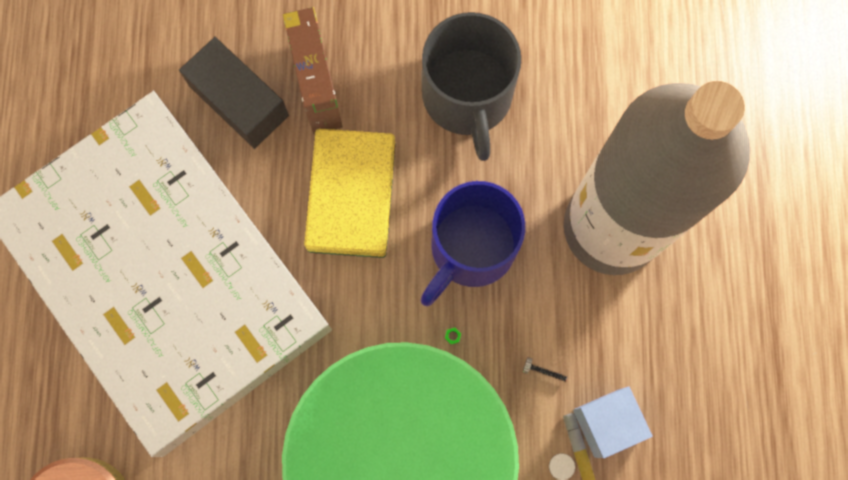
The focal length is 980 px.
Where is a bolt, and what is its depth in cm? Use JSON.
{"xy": [542, 370], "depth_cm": 82.7}
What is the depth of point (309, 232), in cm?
83.5
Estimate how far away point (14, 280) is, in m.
0.851
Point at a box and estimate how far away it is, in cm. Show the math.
Pixel: (156, 275)
Opposite edges: (63, 153), (243, 395)
Size in pixels = √((243 − 63)² + (395 − 153)²) = 302 px
Actual size ≈ 25.8 cm
Depth = focal length × actual size ÷ size in pixels = 980 × 25.8 ÷ 302 = 83.7 cm
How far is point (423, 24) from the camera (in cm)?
90.1
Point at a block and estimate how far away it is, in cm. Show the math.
Pixel: (612, 423)
Opposite edges: (585, 435), (640, 410)
Size in pixels = √((640 − 585)² + (435 − 410)²) = 60 px
Actual size ≈ 4.8 cm
Depth = focal length × actual size ÷ size in pixels = 980 × 4.8 ÷ 60 = 78.4 cm
